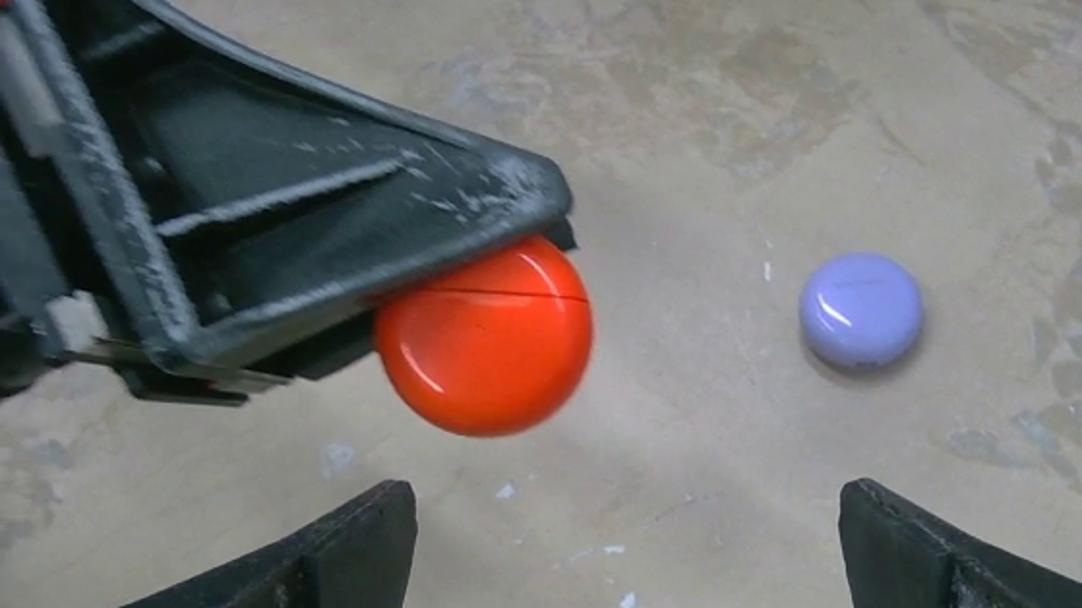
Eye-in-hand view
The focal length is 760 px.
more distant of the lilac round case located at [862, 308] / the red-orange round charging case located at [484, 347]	lilac round case
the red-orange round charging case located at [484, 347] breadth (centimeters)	4.6
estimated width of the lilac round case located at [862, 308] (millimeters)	48
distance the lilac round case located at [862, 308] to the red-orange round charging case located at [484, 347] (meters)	0.192
